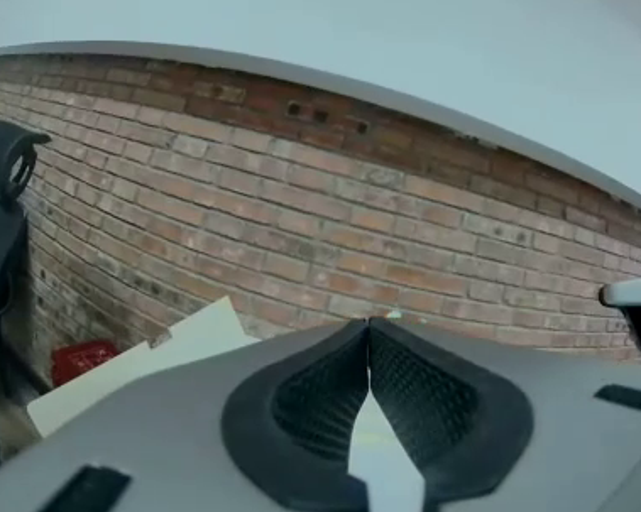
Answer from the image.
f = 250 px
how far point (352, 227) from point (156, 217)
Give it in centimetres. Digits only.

55.2

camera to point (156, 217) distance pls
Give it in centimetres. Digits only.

68.1

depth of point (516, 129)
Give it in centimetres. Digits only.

44.2

